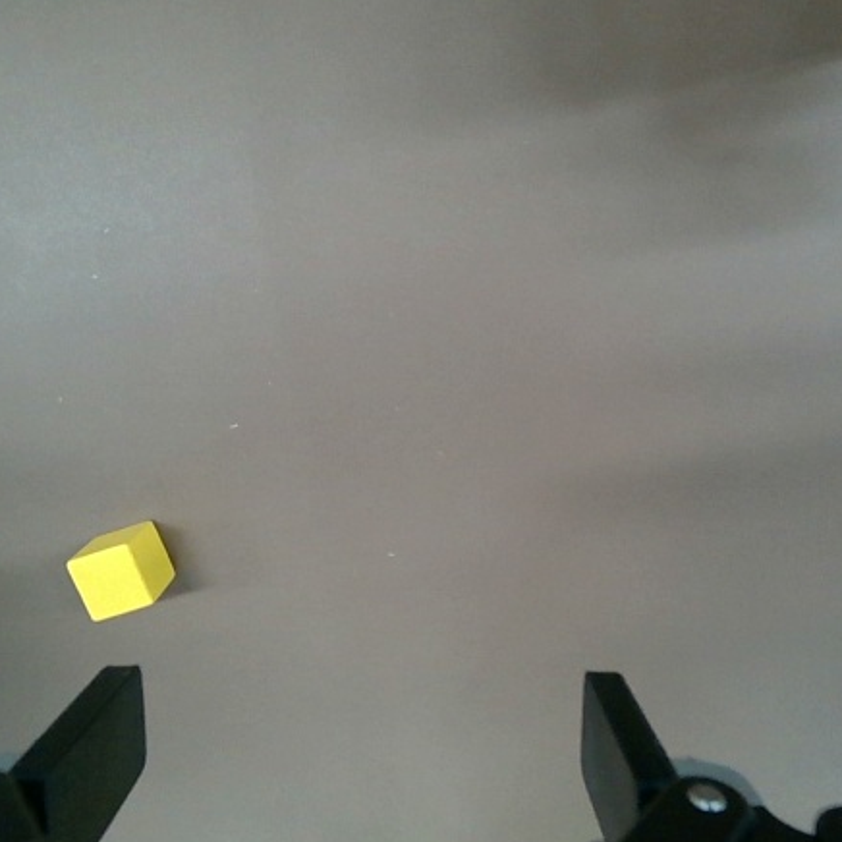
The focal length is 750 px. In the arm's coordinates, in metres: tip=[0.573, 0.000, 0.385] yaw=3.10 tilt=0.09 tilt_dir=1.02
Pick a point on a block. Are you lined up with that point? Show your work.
Block: at (120, 570)
Spot straight below the gripper: (422, 398)
Error right in the image ≈ -0.211 m
Error up in the image ≈ -0.112 m
Image right, in the arm's axes = (cos(yaw), sin(yaw)) = (cos(3.10), sin(3.10)) = (-0.999, 0.042)
Image up, in the arm's axes = (-sin(yaw), cos(yaw)) = (-0.042, -0.999)
Move = error right * image right + error up * image up = -0.211 * (-0.999, 0.042) + (-0.112) * (-0.042, -0.999) = (0.215, 0.103) m
Goal = tip + move = (0.573, 0.000) + (0.215, 0.103) = (0.788, 0.103) m
Length of the move = sqrt(0.215^2 + 0.103^2) = 0.238 m
Lined up (within 0.02 m)? 0.238 >= 0.02, so no
